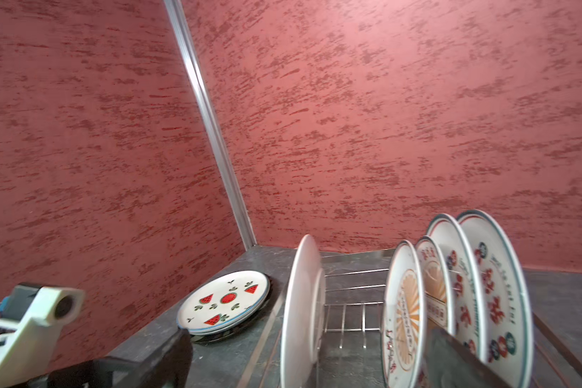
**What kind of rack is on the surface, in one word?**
Dish

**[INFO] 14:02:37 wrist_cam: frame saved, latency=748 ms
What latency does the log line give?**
The log line gives a latency of 748 ms.

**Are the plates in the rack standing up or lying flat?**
The plates in the rack are standing upright on their edges.

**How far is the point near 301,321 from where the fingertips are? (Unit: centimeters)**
18 cm.

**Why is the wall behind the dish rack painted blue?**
The wall isn't blue; it is a pinkish red with darker streaks.

